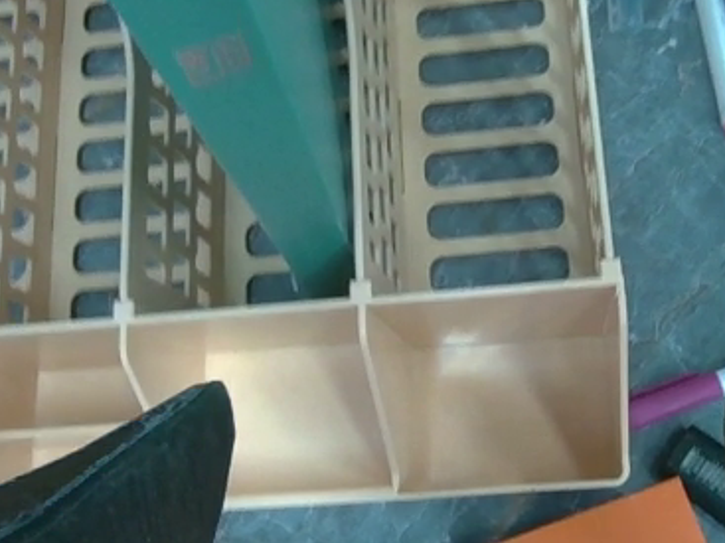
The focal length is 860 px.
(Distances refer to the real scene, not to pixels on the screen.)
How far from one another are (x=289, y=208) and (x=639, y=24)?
0.21m

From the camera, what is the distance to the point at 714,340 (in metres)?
0.33

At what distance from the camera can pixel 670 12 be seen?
0.37 meters

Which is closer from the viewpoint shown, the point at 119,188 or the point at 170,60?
the point at 170,60

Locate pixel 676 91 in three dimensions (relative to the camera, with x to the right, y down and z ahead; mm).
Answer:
(138, -79, 360)

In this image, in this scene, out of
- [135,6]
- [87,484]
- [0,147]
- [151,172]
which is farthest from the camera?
[0,147]

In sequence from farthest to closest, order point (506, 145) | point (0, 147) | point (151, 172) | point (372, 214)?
1. point (0, 147)
2. point (506, 145)
3. point (151, 172)
4. point (372, 214)

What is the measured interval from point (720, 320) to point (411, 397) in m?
0.13

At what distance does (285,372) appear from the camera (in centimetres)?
34.2

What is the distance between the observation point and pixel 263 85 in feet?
0.58

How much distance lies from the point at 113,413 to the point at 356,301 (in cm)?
14.9

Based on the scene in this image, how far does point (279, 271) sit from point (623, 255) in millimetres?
147

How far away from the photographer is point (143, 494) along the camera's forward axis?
0.12 m

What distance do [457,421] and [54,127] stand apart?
9.07 inches

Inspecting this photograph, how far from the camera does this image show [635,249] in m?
0.35

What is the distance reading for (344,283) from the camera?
0.31m

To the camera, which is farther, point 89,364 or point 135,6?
point 89,364

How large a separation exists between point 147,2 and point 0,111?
296 mm

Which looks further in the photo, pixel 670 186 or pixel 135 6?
pixel 670 186

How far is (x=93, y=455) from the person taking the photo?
11.5 cm

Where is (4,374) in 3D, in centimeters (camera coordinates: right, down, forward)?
(-13.9, 4.1, 35.8)

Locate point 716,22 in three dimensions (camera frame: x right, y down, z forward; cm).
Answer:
(15.4, -10.8, 35.5)

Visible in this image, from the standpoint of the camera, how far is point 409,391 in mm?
337
